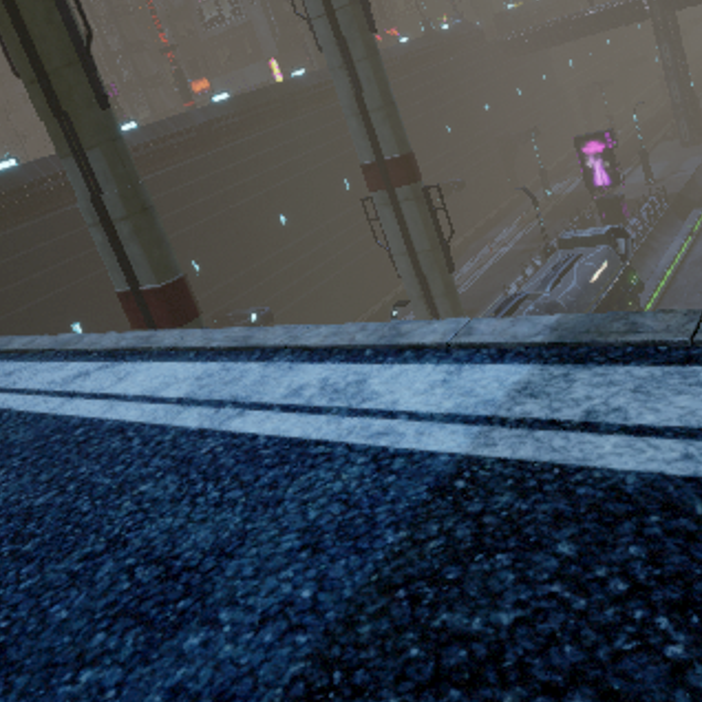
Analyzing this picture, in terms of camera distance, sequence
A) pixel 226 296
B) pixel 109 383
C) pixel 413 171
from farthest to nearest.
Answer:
pixel 226 296 > pixel 413 171 > pixel 109 383

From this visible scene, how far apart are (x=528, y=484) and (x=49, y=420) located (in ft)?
11.5

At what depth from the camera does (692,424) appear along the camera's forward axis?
2433mm

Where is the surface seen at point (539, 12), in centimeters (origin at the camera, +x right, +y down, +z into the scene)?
(1764, -3170, 6022)

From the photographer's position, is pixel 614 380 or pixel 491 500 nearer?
pixel 491 500

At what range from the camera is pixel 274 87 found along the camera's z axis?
37885 mm

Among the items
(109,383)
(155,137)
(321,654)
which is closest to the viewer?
(321,654)

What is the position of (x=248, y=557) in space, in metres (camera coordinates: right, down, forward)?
(-0.35, 0.70, 2.76)

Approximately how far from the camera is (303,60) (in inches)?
2099

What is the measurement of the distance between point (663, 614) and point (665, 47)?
56.3 metres

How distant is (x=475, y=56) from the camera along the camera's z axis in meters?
51.1

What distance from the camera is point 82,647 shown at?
2.67m

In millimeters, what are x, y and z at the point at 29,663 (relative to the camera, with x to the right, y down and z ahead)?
(-1049, 995, 2710)

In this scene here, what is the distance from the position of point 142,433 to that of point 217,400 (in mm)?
426

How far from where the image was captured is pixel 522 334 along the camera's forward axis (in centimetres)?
348

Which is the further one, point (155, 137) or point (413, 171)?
point (155, 137)

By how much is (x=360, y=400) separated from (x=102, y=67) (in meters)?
68.5

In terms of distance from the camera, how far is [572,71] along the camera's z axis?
64.4 metres

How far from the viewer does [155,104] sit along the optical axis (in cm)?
6067

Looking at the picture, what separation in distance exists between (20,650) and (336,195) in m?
38.9

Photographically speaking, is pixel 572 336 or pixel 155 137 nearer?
pixel 572 336

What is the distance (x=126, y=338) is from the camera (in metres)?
6.05

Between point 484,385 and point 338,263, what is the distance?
37.5 m
